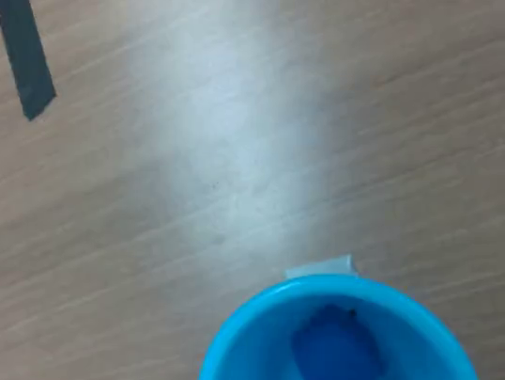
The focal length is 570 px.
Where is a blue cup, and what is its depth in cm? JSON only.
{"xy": [242, 376], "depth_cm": 24.3}
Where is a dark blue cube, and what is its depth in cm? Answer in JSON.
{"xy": [336, 354], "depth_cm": 25.6}
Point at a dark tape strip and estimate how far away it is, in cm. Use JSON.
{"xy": [26, 61], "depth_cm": 34.8}
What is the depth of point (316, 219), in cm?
28.6
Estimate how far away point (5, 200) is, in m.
0.341
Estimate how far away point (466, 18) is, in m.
0.275
